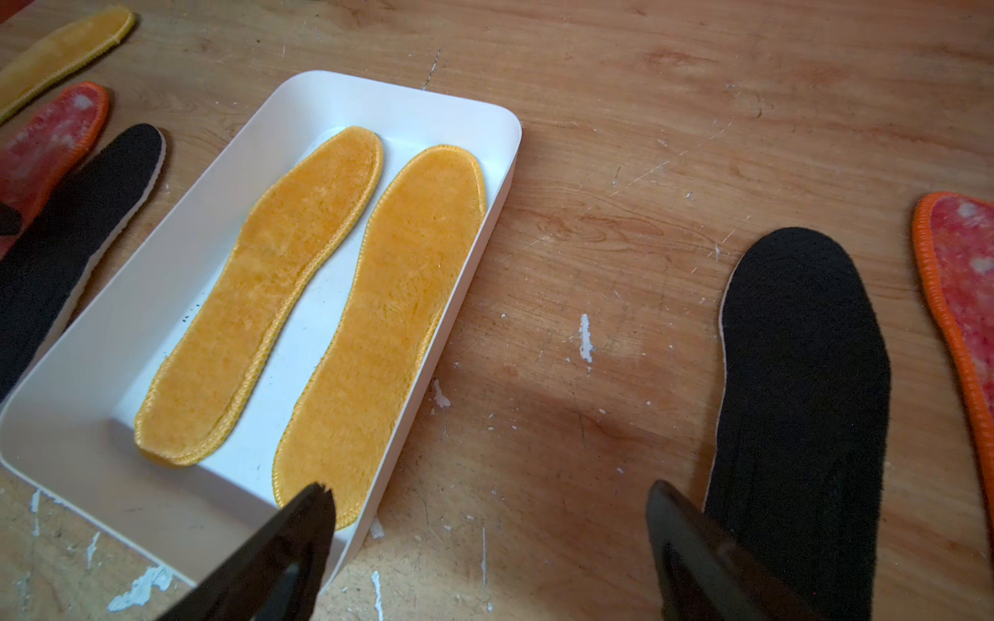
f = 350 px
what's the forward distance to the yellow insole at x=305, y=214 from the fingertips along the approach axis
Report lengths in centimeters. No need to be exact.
Approx. 18cm.

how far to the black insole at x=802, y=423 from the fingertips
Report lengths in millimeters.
The black insole at x=802, y=423 is 177mm away.

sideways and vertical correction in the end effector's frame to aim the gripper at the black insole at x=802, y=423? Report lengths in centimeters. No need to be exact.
Move the gripper 16cm to the right and 4cm down.

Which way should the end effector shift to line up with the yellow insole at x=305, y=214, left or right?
Left, as far as I can tell.

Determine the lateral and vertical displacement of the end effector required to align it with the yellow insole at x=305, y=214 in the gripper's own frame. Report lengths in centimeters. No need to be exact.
Shift 13cm to the left and 3cm up.

